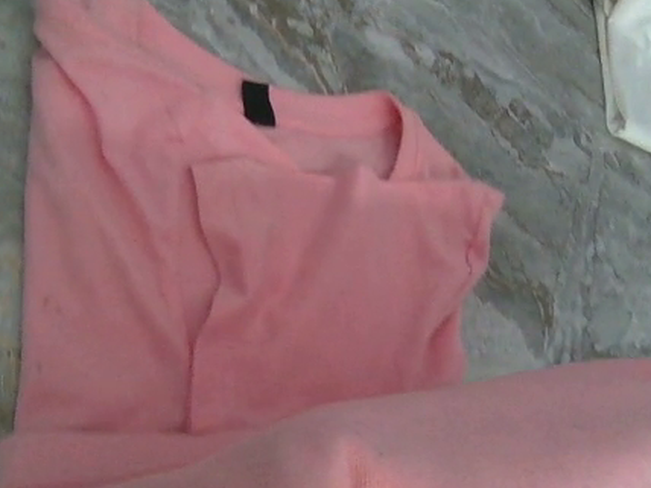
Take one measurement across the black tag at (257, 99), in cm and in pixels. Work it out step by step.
Real span ≈ 2.2 cm
Opposite edges: (255, 82), (260, 125)
Span in the image = √((260 − 255)² + (125 − 82)²) = 43 px
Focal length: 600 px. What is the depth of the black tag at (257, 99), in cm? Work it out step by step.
Distance = focal length × real span ÷ span in the image = 600 × 2.2 ÷ 43 = 30.7 cm
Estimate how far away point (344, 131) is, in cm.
32.5
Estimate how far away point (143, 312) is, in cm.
25.0
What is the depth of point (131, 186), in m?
0.255
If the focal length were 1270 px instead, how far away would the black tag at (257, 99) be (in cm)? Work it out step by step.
Distance = focal length × real span ÷ span in the image = 1270 × 2.2 ÷ 43 = 65.0 cm
